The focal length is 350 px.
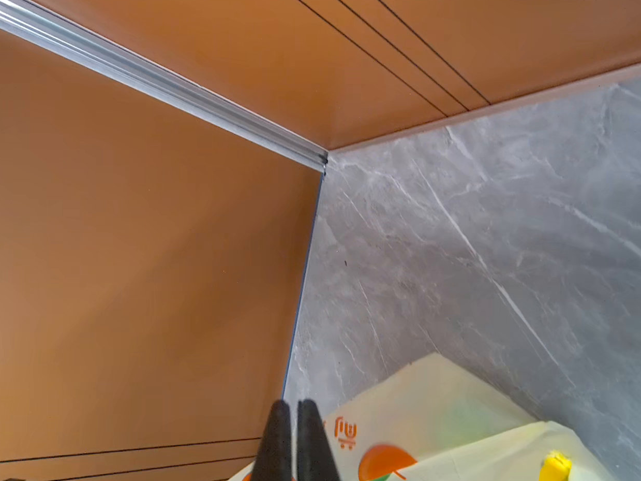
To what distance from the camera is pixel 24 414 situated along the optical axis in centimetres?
54.1

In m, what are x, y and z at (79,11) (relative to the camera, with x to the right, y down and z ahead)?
(-0.377, -0.333, 0.505)

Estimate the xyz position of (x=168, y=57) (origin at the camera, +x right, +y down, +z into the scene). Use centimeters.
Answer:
(-26.9, -30.0, 58.4)

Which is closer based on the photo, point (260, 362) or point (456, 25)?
point (456, 25)

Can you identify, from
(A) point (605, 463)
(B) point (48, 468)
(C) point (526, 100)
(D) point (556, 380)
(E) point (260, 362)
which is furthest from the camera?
(E) point (260, 362)

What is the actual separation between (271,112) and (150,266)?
375mm

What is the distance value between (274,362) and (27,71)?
69.8cm

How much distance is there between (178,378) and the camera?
688 millimetres

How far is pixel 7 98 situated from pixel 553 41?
0.776m

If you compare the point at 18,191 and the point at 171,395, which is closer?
the point at 18,191

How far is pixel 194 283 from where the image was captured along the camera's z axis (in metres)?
0.699

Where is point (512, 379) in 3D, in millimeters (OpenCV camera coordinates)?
(227, 153, 436)

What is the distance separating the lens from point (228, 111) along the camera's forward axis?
0.711 m

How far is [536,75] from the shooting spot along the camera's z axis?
0.471m

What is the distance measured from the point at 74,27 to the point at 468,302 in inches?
28.96

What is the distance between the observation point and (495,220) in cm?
48.8

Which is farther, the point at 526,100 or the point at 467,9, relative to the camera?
the point at 526,100

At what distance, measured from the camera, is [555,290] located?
1.378ft

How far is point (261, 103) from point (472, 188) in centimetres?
42.2

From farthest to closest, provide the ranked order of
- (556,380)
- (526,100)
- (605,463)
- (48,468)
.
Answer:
(48,468) > (526,100) > (556,380) > (605,463)

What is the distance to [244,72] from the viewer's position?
23.19 inches

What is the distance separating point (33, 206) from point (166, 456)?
0.491m

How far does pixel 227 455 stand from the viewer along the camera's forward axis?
2.472 feet
